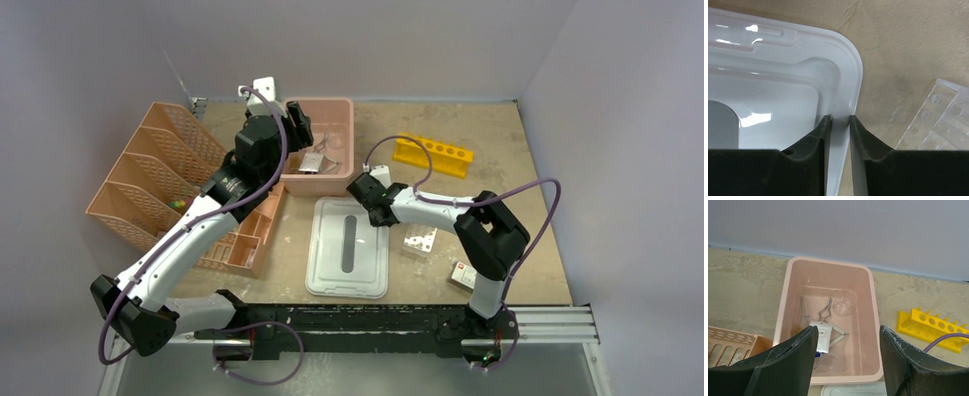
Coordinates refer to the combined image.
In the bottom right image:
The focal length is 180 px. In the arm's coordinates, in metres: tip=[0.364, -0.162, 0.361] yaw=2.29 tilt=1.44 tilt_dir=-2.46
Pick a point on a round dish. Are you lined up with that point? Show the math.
Round dish: at (844, 302)
Where the gripper would land if it went straight down: (821, 376)
Error right in the image ≈ 0.057 m
Error up in the image ≈ 0.246 m
Image right, in the arm's axes = (cos(yaw), sin(yaw)) = (cos(2.29), sin(2.29)) = (-0.659, 0.752)
Image up, in the arm's axes = (-sin(yaw), cos(yaw)) = (-0.752, -0.659)
Move = error right * image right + error up * image up = 0.057 * (-0.659, 0.752) + 0.246 * (-0.752, -0.659) = (-0.223, -0.119) m
Goal = tip + move = (0.364, -0.162) + (-0.223, -0.119) = (0.141, -0.281) m
Length of the move = sqrt((-0.223)^2 + (-0.119)^2) = 0.253 m
Lined up (within 0.02 m)? 0.253 >= 0.02, so no
